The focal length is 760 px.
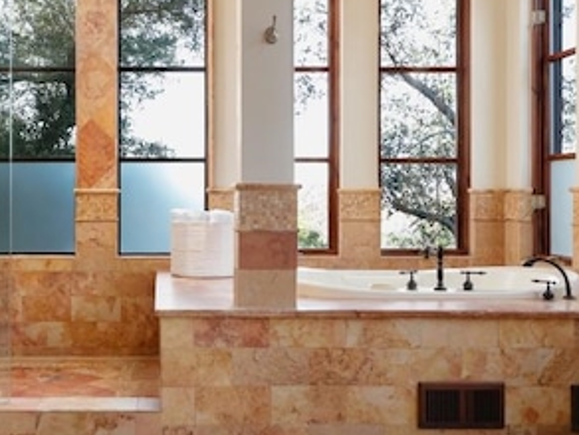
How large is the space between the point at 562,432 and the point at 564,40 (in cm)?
233

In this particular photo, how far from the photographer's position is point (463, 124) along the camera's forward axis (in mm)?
5002

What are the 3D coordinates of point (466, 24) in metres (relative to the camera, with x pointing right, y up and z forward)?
(1.10, 1.22, 4.97)

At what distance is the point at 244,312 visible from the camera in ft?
10.3

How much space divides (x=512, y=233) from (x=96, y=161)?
2.60m

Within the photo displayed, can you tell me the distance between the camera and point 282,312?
3.17 metres

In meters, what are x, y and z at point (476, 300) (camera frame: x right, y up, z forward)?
(0.82, -0.37, 3.55)

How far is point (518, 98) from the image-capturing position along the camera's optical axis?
4.87m

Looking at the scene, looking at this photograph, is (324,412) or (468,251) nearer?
(324,412)

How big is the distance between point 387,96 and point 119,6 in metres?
1.77

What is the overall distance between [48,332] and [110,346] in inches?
15.1

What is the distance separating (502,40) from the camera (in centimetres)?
498

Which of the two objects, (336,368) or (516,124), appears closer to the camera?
(336,368)

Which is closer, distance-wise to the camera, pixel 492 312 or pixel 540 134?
pixel 492 312

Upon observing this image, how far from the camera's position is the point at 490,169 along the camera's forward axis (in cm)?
499

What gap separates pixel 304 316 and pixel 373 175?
72.8 inches

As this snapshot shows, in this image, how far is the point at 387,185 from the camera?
4.94 metres

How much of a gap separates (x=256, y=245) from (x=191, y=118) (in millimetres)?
1700

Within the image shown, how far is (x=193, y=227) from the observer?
4265 mm

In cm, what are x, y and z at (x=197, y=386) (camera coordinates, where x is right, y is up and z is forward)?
(-39, -70, 313)

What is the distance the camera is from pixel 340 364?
322cm
